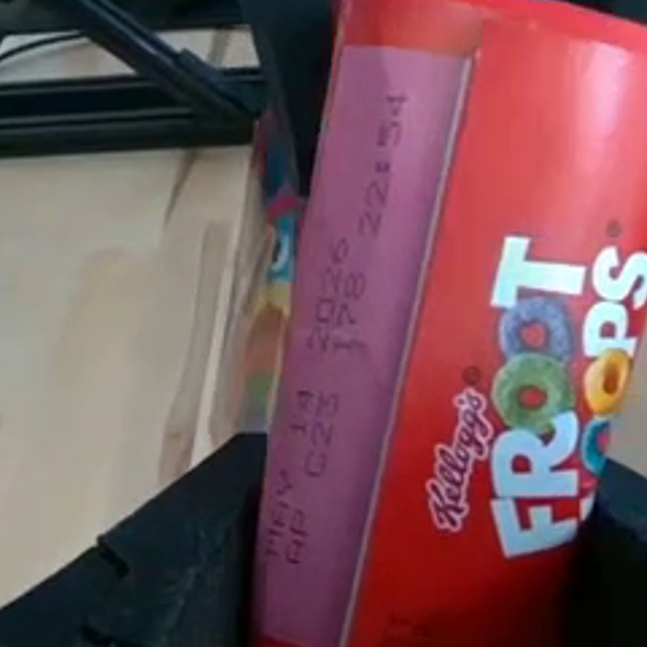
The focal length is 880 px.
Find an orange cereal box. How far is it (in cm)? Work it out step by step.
Pixel: (521, 111)
Endpoints: (286, 324), (615, 411)
Span in the image = √((615 − 286)² + (411 − 324)²) = 340 px
Real span ≈ 3.2 cm
Distance from the camera = focal length × real span / span in the image = 880 × 3.2 / 340 = 8.3 cm
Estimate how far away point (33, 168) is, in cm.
61.5
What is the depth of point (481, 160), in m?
0.077
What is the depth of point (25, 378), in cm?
47.1
